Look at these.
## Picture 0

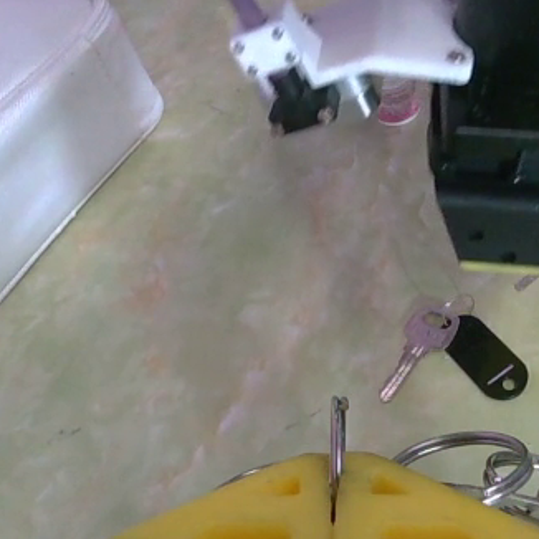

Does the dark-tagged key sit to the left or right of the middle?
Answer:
right
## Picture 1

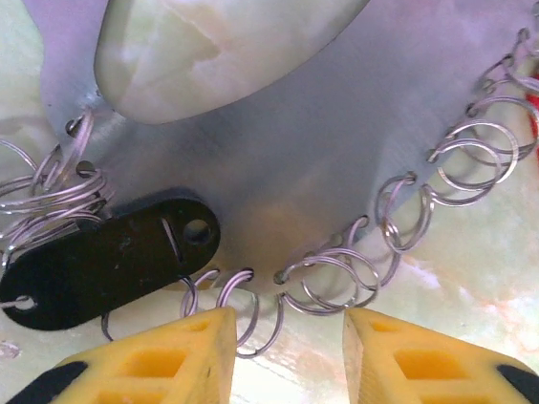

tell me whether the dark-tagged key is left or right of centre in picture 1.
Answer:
left
